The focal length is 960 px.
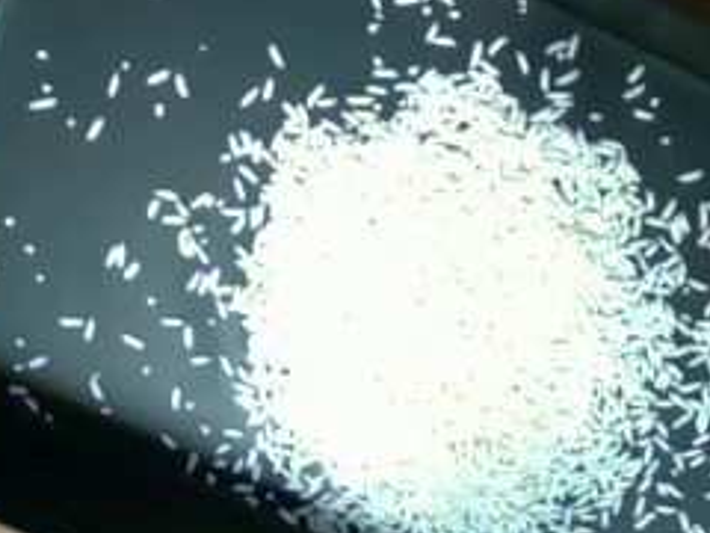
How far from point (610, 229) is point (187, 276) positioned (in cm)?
11.8

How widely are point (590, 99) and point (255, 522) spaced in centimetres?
15.6

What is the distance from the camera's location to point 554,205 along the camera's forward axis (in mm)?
257

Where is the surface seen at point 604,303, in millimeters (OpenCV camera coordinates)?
(69, 10, 259)

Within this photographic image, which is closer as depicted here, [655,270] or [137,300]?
[655,270]

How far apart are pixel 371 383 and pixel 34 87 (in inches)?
4.76

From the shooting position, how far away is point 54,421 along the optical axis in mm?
297

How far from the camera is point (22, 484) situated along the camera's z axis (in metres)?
0.279

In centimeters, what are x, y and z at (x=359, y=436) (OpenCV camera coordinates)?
(0.2, 4.9, 28.0)

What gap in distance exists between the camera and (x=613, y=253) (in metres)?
0.256

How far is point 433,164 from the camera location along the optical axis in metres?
0.261

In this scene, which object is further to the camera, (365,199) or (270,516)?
(270,516)

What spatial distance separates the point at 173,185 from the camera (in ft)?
0.905

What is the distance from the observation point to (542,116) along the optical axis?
0.253m

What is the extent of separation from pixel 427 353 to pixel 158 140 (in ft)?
0.306

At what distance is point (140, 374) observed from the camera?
289mm

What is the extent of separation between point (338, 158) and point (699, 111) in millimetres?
98

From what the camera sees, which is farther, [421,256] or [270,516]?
[270,516]

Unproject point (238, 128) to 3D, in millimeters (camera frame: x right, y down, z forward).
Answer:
(-30, -37, 269)

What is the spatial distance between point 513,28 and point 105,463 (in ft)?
0.559

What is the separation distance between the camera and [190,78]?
26.9cm
